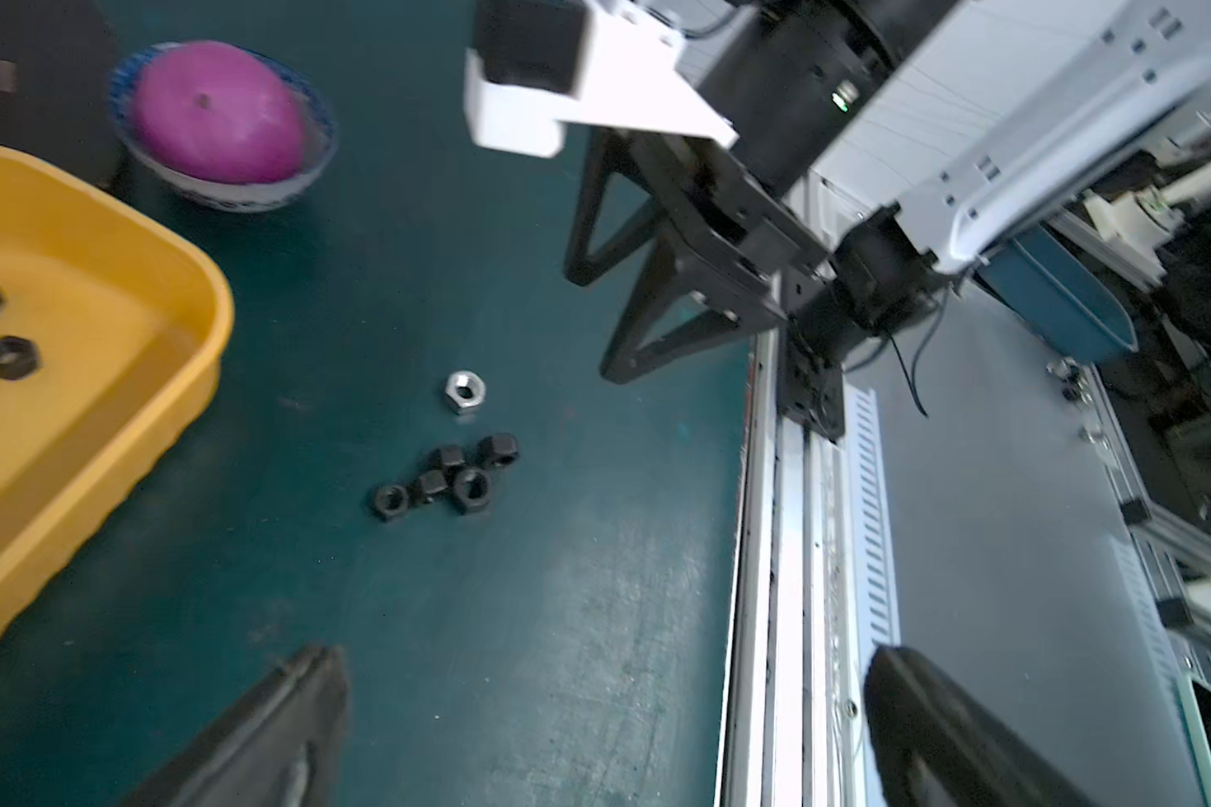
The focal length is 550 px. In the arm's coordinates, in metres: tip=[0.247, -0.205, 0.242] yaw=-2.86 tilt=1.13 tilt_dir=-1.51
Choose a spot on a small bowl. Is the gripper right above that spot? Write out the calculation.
Small bowl: pixel (222, 196)
Going straight down, the gripper lands at: (409, 747)
Error right in the image ≈ -0.157 m
Error up in the image ≈ 0.242 m
Image right, in the arm's axes = (cos(yaw), sin(yaw)) = (cos(-2.86), sin(-2.86)) = (-0.961, -0.278)
Image up, in the arm's axes = (-sin(yaw), cos(yaw)) = (0.278, -0.961)
Move = error right × image right + error up × image up = -0.157 × (-0.961, -0.278) + 0.242 × (0.278, -0.961) = (0.218, -0.189) m
Goal = tip + move = (0.247, -0.205) + (0.218, -0.189) = (0.465, -0.394) m
Length of the move = √(0.218² + (-0.189)²) = 0.289 m
Lined up (within 0.02 m)? 0.289 ≥ 0.02, so no
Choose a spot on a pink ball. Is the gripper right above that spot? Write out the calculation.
Pink ball: pixel (217, 120)
Going straight down, the gripper lands at: (409, 747)
Error right in the image ≈ -0.163 m
Error up in the image ≈ 0.258 m
Image right, in the arm's axes = (cos(yaw), sin(yaw)) = (cos(-2.86), sin(-2.86)) = (-0.961, -0.278)
Image up, in the arm's axes = (-sin(yaw), cos(yaw)) = (0.278, -0.961)
Move = error right × image right + error up × image up = -0.163 × (-0.961, -0.278) + 0.258 × (0.278, -0.961) = (0.228, -0.203) m
Goal = tip + move = (0.247, -0.205) + (0.228, -0.203) = (0.475, -0.408) m
Length of the move = √(0.228² + (-0.203)²) = 0.305 m
Lined up (within 0.02 m)? 0.305 ≥ 0.02, so no
